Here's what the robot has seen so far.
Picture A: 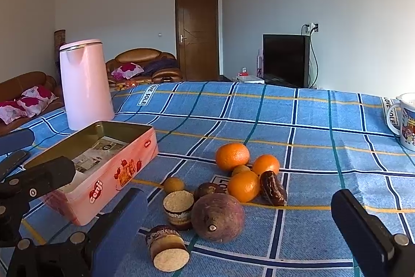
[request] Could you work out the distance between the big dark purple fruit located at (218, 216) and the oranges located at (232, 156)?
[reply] 119 mm
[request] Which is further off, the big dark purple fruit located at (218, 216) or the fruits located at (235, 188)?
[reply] the fruits
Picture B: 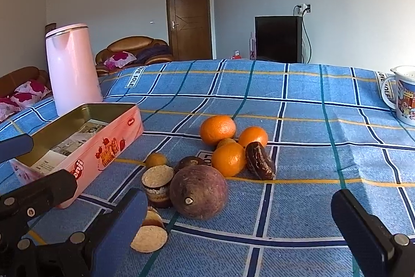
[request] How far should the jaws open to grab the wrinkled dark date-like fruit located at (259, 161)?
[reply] 25 mm
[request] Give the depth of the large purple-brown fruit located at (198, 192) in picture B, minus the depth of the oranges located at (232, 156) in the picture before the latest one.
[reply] -126 mm
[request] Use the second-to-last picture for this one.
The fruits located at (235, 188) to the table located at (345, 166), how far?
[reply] 174 mm
